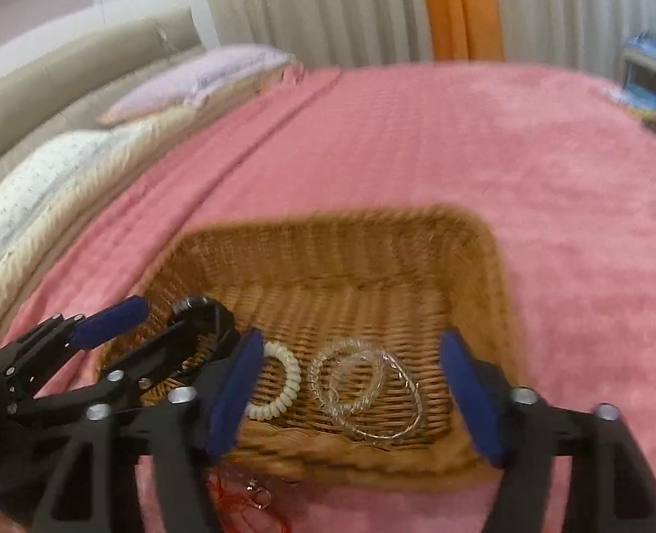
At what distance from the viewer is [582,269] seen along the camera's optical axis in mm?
206

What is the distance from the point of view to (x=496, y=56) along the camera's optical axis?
49.85 inches

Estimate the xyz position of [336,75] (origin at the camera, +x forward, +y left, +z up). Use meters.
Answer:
(1.008, -0.017, 0.710)

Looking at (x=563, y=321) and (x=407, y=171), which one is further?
(x=407, y=171)

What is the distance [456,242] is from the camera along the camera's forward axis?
0.213 metres

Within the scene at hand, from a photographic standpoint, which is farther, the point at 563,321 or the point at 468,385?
the point at 563,321

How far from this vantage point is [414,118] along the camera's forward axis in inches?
21.25

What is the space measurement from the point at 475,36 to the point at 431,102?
1.237 meters

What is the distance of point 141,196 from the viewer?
0.527 meters

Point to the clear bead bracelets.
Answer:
[362,386]

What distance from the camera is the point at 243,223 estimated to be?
28.0 centimetres

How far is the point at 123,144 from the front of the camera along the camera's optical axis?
535 mm

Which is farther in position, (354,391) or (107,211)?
(107,211)

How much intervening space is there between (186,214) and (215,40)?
6.414 ft

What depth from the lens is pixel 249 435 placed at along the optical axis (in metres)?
0.137

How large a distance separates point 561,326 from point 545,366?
0.123ft

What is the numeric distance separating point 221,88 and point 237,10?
1374 millimetres

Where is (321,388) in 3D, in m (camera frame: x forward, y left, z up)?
(0.191, 0.005, -0.079)
